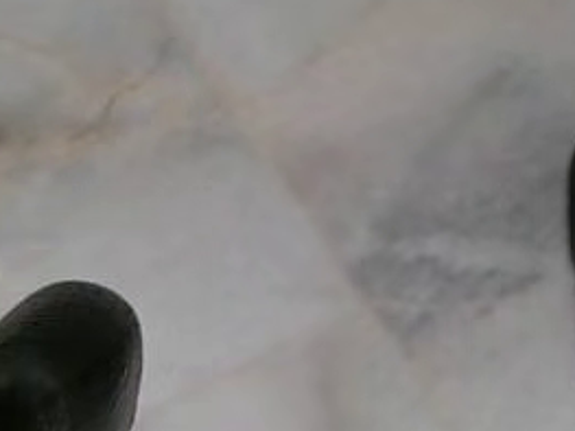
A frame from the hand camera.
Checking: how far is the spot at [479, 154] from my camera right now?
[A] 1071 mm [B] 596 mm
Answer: [B] 596 mm
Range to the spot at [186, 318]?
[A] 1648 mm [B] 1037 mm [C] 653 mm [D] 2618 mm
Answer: [C] 653 mm
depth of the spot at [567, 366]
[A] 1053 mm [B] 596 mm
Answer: [B] 596 mm
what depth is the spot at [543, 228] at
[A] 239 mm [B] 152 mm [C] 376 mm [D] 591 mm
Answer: [D] 591 mm
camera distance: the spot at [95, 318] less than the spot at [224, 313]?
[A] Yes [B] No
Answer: [A] Yes
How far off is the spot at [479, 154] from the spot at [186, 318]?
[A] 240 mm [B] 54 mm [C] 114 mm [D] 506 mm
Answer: [A] 240 mm
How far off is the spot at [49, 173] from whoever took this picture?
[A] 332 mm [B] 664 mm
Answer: [B] 664 mm
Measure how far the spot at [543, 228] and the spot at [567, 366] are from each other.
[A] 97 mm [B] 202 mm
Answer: [A] 97 mm
